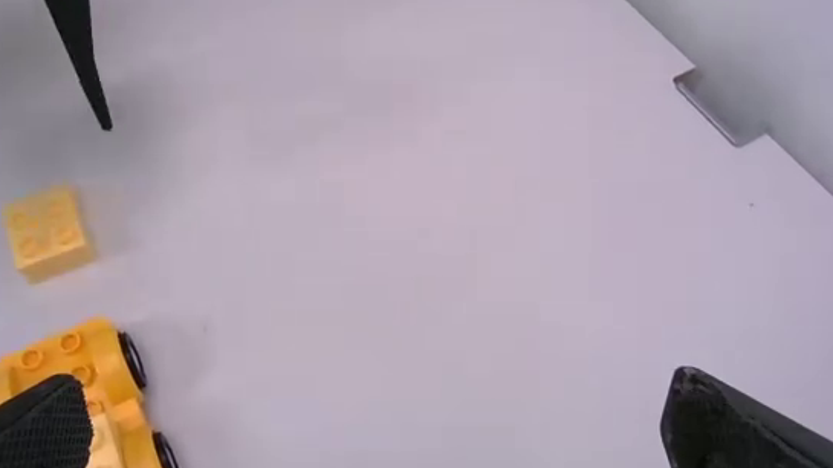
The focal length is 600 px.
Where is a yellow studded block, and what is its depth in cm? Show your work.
Position in the image: (48, 236)
Edge pixels: (33, 195), (59, 273)
Size in pixels = √((59 − 33)² + (273 − 195)²) = 82 px
Real size ≈ 4.1 cm
Depth = focal length × real size ÷ size in pixels = 600 × 4.1 ÷ 82 = 30.0 cm
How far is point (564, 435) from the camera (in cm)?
28.6
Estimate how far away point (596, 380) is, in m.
0.30
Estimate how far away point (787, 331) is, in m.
0.33
